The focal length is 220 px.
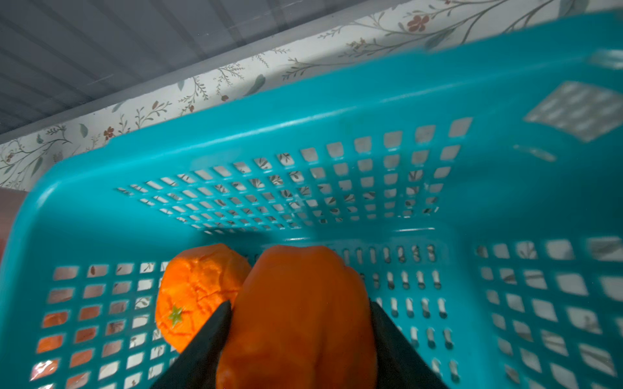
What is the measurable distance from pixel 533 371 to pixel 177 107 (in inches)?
13.13

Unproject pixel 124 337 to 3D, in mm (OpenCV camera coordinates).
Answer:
(-110, 85, 136)

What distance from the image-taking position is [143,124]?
0.268 m

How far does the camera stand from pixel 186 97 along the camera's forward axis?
254 mm

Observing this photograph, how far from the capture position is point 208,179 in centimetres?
10.8

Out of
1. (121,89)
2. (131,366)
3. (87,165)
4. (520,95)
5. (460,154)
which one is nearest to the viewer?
(520,95)

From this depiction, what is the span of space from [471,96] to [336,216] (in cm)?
8.7

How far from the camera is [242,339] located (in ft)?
0.232

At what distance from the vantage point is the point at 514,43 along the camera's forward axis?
0.191 feet

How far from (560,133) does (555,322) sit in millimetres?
64

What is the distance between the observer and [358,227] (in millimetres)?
148

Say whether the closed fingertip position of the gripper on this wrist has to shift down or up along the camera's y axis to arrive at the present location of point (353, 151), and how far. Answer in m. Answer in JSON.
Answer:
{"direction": "up", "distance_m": 0.065}

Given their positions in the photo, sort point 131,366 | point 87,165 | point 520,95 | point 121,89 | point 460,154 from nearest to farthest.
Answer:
point 520,95 < point 460,154 < point 87,165 < point 131,366 < point 121,89

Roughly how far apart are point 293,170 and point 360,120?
37mm

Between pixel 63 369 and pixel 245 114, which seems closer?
pixel 245 114

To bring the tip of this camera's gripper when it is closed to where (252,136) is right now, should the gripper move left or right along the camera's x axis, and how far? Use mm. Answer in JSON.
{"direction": "left", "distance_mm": 19}

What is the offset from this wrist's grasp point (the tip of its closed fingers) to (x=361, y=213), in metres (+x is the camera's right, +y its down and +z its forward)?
(0.035, -0.038, 0.036)

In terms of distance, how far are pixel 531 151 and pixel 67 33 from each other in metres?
0.446

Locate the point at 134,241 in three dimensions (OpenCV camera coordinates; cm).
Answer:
(-11.1, 3.2, 14.5)

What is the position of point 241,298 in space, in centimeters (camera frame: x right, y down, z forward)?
(-2.2, 3.7, 8.1)

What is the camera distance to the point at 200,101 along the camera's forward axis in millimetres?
245

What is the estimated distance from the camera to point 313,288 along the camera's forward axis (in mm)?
80

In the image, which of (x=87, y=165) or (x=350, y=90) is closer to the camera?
(x=350, y=90)

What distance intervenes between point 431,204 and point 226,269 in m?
0.124

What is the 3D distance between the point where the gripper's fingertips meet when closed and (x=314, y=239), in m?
0.068

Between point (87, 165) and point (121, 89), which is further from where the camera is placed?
point (121, 89)

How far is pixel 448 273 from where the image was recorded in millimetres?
130
